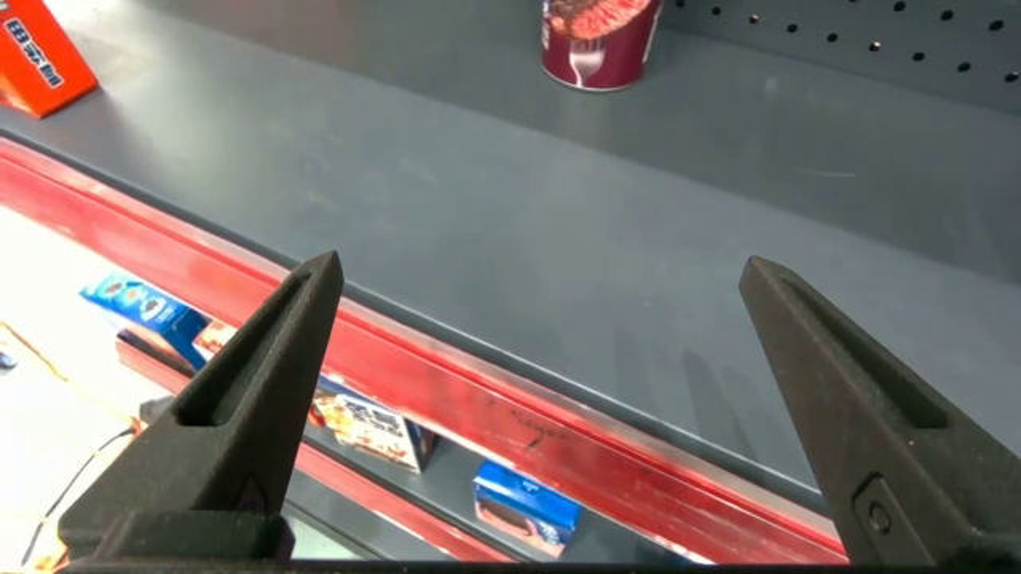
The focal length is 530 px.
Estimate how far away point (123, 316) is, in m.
0.607
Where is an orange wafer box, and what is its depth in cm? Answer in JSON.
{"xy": [48, 78], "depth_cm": 30.6}
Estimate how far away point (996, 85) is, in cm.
34.0
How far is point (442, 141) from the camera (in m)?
0.306
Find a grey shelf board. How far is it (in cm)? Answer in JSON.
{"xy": [544, 216], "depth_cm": 27.6}
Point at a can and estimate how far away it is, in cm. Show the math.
Location: (597, 31)
Edges: (543, 45), (650, 45)
Size in the image = 650 - 543 = 107 px
True size ~ 6.7 cm
Distance = focal length * true size / size in the image = 530 * 6.7 / 107 = 33.2 cm
